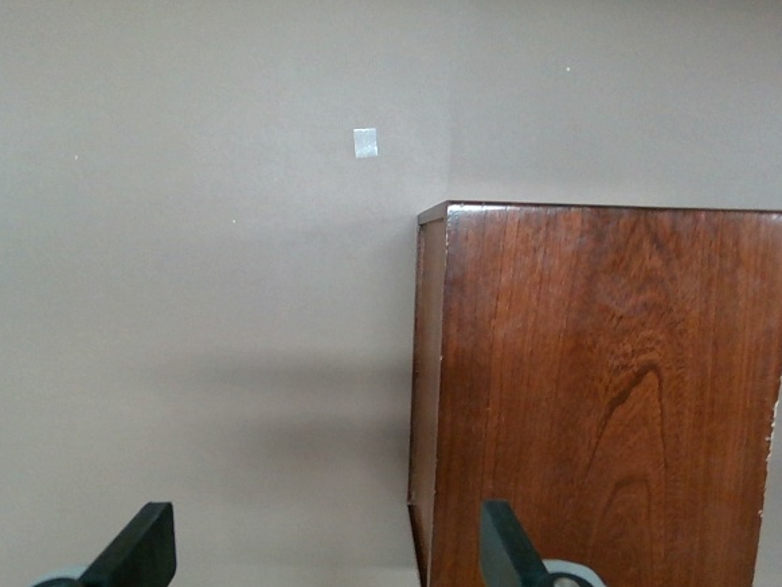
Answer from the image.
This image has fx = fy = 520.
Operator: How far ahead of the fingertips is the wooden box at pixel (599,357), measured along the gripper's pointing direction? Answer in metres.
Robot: 0.218 m
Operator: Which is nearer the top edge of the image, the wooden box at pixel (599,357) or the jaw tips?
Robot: the wooden box at pixel (599,357)
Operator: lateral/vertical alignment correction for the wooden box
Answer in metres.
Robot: 0.186 m right, 0.013 m up
